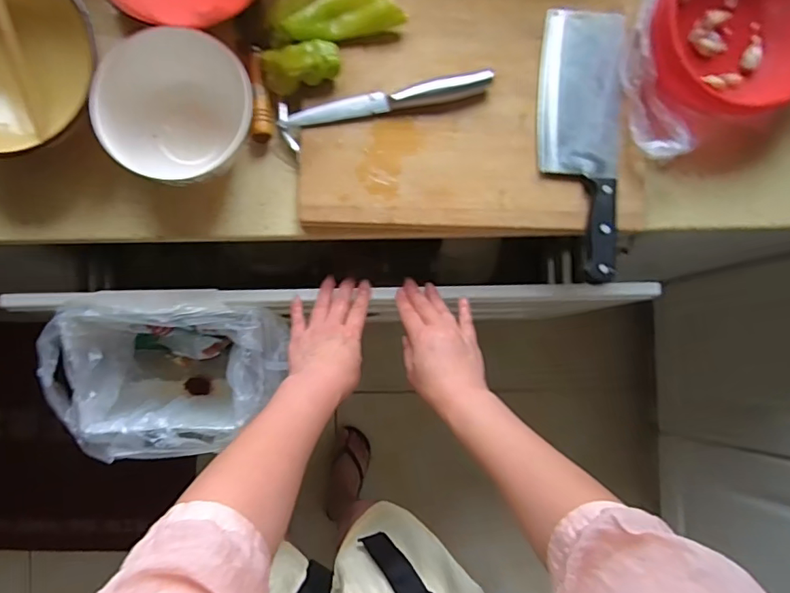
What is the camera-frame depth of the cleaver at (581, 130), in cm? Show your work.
Edges: (598, 11), (585, 278)
True size across the view ≈ 27.0 cm
Size in the image = √((598 - 585)² + (278 - 11)²) = 267 px
Focal length ≈ 510 px
Depth = focal length × true size / size in the image = 510 × 27.0 / 267 = 51.6 cm
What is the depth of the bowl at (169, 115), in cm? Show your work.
Edges: (88, 105), (252, 105)
True size across the view ≈ 16.2 cm
Size in the image = 252 - 88 = 164 px
Depth = focal length × true size / size in the image = 510 × 16.2 / 164 = 50.4 cm
